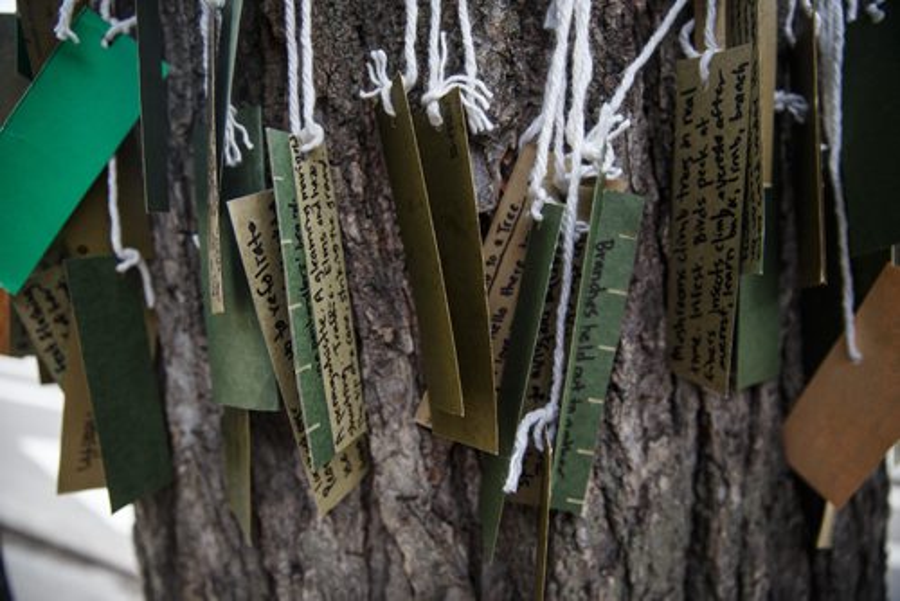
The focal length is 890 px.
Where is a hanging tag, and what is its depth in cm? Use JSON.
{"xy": [461, 270], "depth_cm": 33.6}
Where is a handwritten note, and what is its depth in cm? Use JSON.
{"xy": [708, 215], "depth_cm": 35.8}
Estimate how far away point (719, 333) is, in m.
0.36
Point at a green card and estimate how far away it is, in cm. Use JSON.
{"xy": [519, 366], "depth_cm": 34.4}
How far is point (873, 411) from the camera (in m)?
0.39
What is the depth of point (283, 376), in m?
0.36
